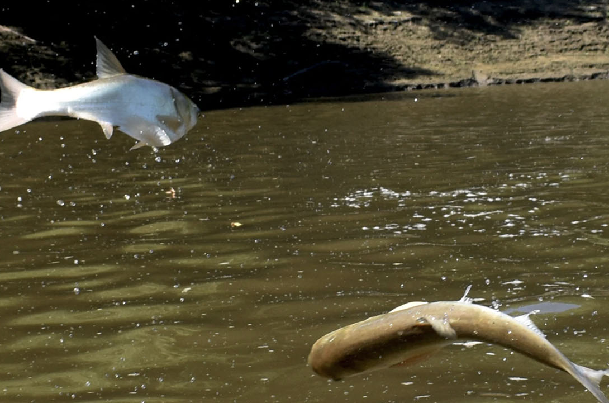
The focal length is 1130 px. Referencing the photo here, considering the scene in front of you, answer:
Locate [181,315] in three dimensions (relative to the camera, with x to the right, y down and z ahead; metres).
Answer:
(-0.70, 0.65, 6.46)

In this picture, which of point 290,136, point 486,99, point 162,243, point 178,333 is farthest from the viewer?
point 486,99

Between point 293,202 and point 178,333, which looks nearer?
point 178,333

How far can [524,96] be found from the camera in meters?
19.8

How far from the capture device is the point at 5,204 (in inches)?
412

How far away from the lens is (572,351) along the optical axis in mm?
5486

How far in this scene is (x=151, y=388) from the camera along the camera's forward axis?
209 inches

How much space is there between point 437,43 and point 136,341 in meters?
19.7

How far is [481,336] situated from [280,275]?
12.6 feet

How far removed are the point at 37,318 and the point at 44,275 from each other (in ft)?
3.43

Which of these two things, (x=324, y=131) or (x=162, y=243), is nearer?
(x=162, y=243)

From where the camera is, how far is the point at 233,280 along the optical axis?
7.18 meters

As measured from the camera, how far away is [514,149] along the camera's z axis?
12.9 m

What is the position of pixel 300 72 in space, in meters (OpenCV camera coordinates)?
(-0.08, -2.58, 22.73)

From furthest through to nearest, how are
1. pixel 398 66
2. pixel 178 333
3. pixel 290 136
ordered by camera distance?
pixel 398 66
pixel 290 136
pixel 178 333

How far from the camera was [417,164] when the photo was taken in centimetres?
1203

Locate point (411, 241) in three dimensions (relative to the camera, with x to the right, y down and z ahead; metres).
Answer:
(0.76, 0.29, 8.08)

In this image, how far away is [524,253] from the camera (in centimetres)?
750

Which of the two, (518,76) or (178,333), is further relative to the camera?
(518,76)

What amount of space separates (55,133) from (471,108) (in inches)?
255

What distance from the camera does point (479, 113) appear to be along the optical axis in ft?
56.5

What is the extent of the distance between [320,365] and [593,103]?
15014 mm

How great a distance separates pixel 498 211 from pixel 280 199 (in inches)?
81.5
